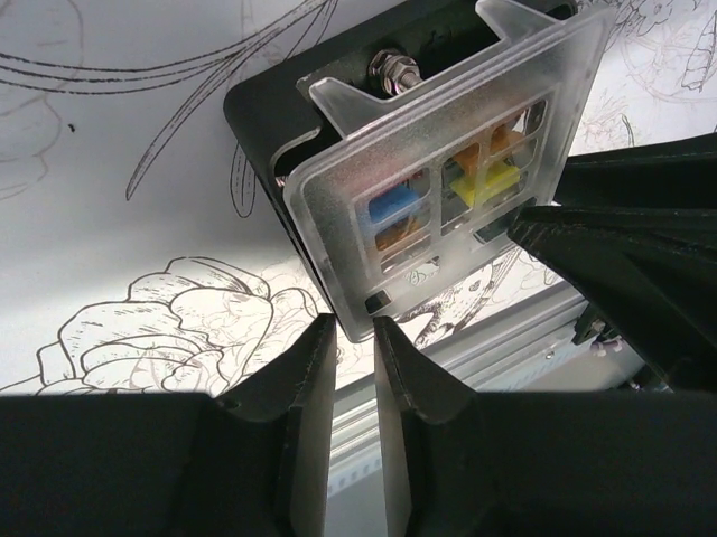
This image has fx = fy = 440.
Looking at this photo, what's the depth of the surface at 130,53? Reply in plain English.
In this image, the depth of the surface at 130,53 is roughly 0.094m.
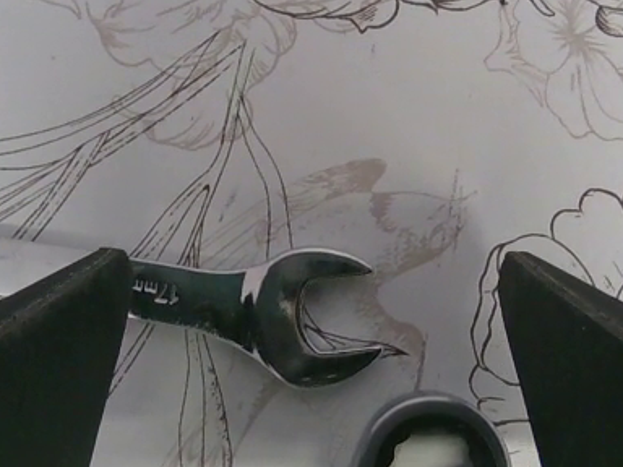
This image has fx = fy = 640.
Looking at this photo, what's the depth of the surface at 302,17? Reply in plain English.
In this image, the depth of the surface at 302,17 is roughly 0.172m.
